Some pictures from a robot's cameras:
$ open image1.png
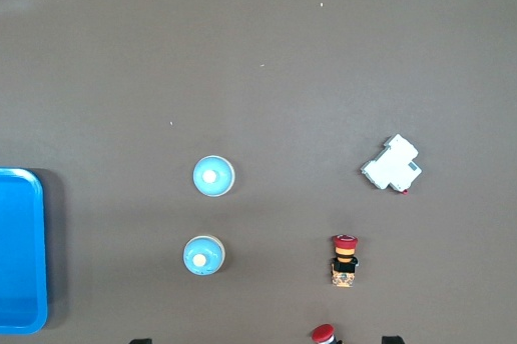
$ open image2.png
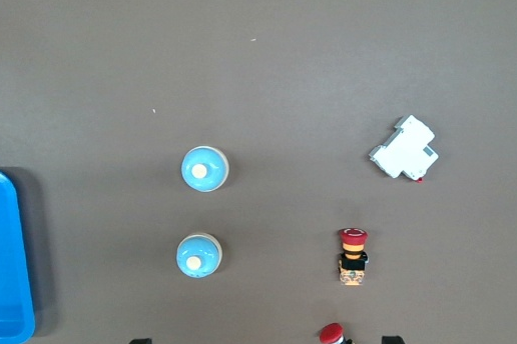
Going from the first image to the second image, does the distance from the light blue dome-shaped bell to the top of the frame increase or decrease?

increase

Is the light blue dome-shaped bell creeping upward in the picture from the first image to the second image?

no

